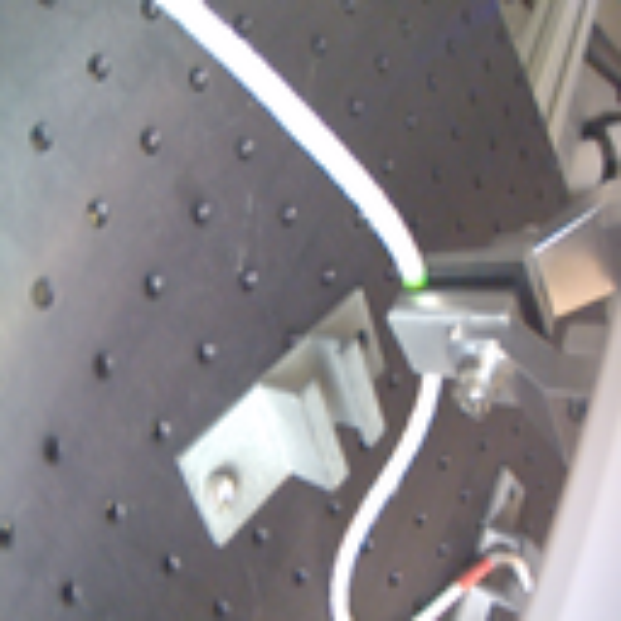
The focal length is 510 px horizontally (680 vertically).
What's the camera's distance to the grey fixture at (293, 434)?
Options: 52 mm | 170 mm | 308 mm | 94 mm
170 mm

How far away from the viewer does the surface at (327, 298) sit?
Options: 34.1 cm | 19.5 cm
19.5 cm

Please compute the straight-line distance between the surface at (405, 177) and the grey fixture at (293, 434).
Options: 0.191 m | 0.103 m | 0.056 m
0.103 m

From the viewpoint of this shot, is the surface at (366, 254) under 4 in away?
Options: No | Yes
No

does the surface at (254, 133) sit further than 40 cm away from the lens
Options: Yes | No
No

